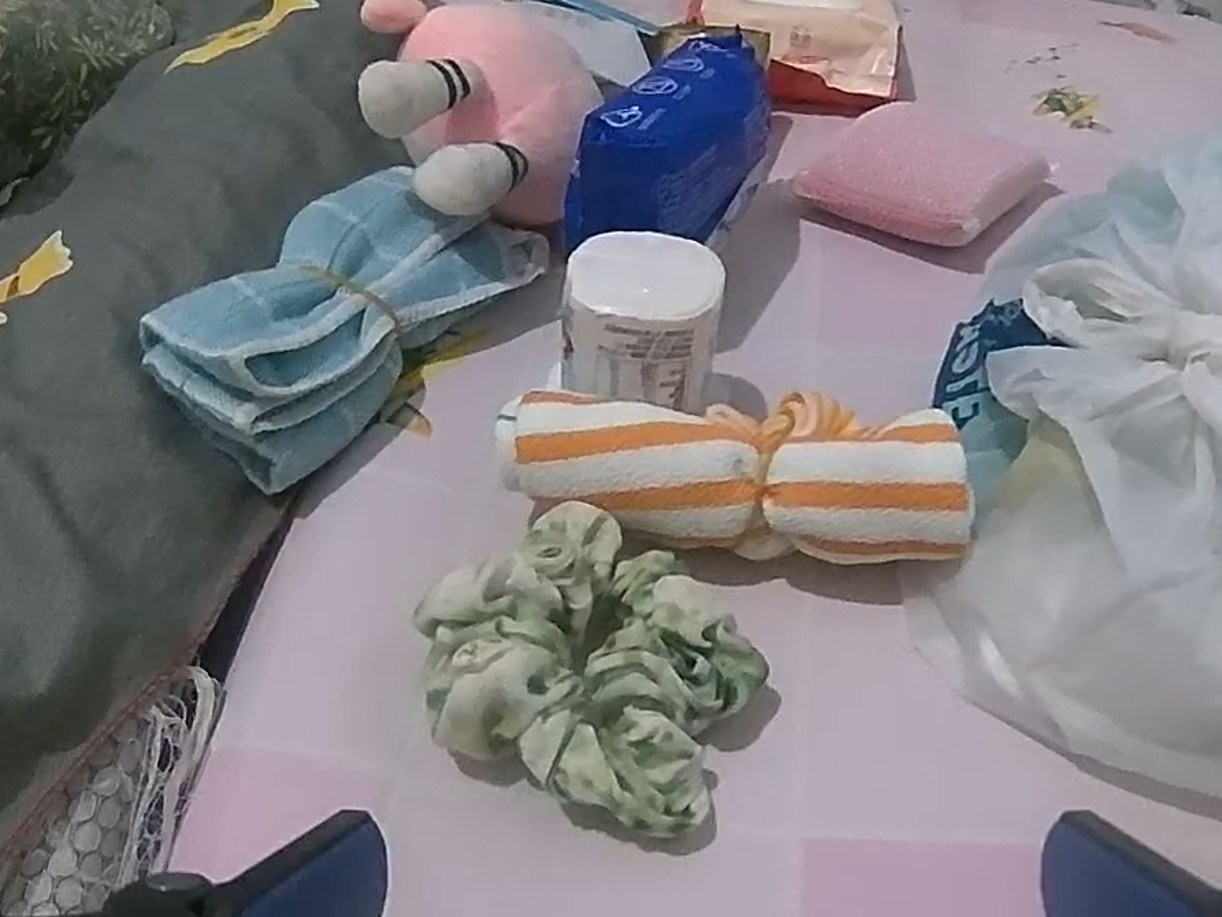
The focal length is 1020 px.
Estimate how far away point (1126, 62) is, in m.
0.57
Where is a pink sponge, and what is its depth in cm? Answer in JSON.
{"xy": [921, 174], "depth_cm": 40.6}
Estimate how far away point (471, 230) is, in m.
0.33
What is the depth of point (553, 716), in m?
0.22
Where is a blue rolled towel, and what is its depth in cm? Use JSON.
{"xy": [309, 331], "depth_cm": 27.5}
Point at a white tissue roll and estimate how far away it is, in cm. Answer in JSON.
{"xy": [645, 318], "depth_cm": 26.7}
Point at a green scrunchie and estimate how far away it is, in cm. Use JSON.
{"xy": [593, 685], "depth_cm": 23.2}
